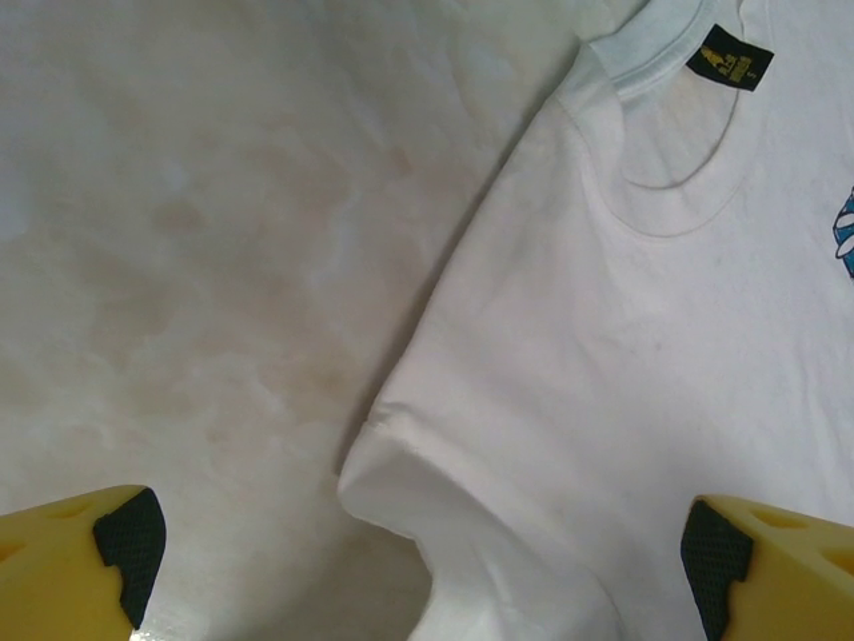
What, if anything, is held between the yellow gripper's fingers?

The gripper is not holding anything; its fingers are open and apart.

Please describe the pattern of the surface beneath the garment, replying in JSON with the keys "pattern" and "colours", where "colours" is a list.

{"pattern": "marbled", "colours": ["beige", "cream", "light brown"]}

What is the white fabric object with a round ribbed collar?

It is a white short-sleeved T-shirt.

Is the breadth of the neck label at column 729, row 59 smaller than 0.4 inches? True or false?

False

